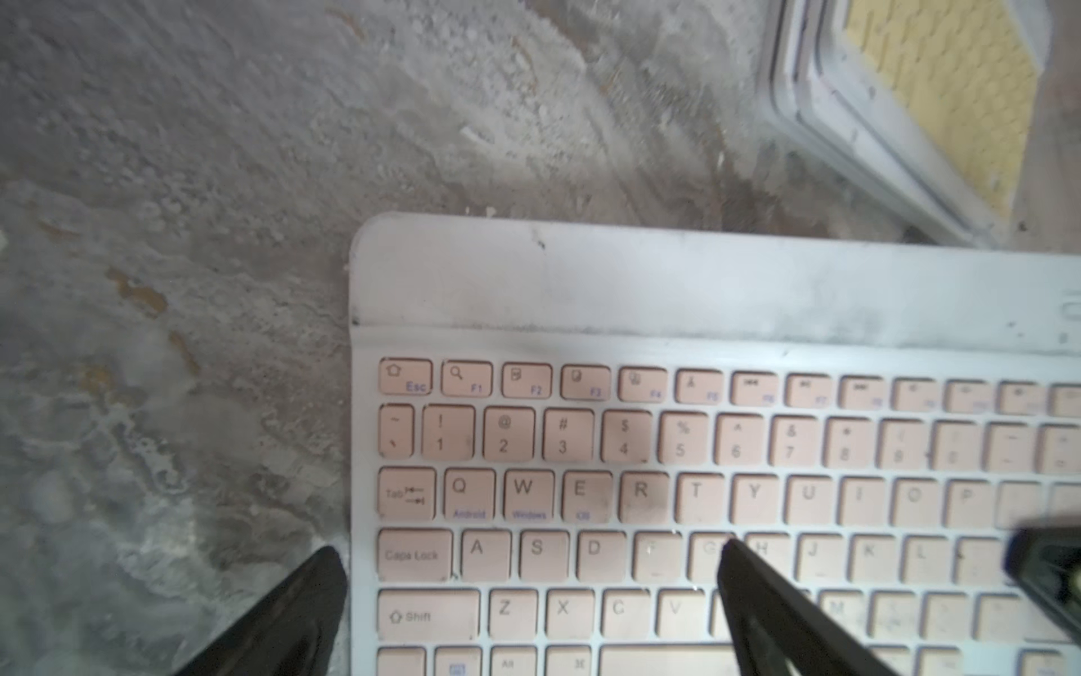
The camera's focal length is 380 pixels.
(1) one of the pink keys, width
(in millimetres) Digits only.
Solution: 14
(2) Which is farther out, the pink keys or the yellow keypad?
Solution: yellow keypad
